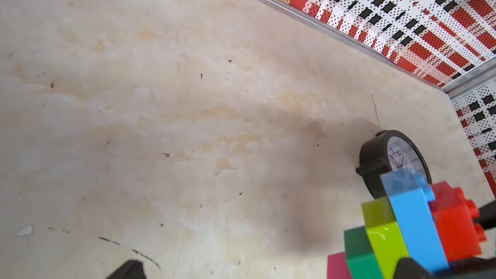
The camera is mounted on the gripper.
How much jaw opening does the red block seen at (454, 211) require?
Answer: The red block seen at (454, 211): about 2.6 cm.
